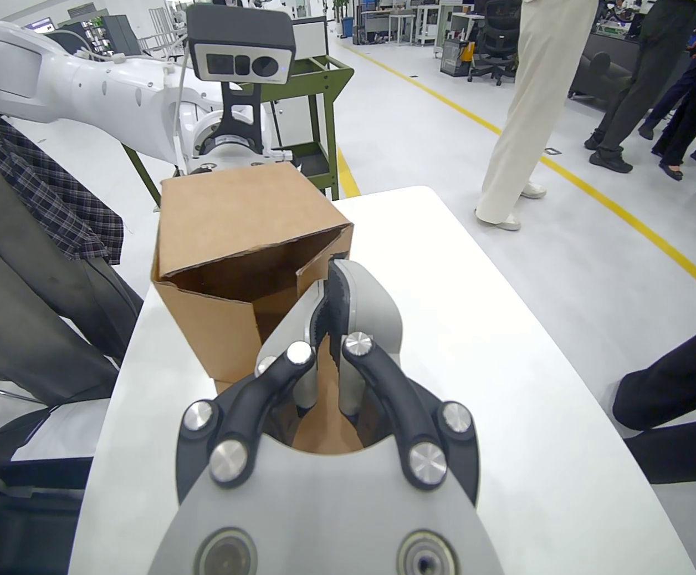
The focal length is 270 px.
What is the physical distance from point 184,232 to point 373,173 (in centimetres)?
175.0

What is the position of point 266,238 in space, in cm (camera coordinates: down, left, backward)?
(-2.2, 3.6, -11.5)

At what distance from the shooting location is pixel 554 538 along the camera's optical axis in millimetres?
232

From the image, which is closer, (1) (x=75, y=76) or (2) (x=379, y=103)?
(1) (x=75, y=76)

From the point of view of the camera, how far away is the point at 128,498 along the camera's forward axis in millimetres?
277

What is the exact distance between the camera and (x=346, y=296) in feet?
0.320

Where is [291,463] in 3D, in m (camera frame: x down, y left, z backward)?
(0.041, 0.013, -0.062)

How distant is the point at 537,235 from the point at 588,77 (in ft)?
6.380

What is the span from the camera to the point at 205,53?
151mm

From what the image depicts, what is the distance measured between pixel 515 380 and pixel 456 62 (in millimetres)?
3828

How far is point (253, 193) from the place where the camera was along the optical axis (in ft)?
0.452

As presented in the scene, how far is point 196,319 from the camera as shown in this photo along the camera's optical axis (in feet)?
0.382

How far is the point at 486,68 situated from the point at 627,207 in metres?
2.344

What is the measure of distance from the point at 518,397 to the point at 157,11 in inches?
226.94

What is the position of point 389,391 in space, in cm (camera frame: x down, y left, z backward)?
(2.8, -1.1, -7.3)

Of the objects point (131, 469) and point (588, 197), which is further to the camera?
point (588, 197)

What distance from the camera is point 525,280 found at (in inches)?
44.18

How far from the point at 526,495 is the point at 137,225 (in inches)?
77.60

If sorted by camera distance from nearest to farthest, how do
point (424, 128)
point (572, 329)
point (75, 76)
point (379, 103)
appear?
1. point (75, 76)
2. point (572, 329)
3. point (424, 128)
4. point (379, 103)

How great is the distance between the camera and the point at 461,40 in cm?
266.8

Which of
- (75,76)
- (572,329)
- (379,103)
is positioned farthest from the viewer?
(379,103)

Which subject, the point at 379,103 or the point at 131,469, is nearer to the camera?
the point at 131,469

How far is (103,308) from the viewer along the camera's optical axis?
25.25 inches
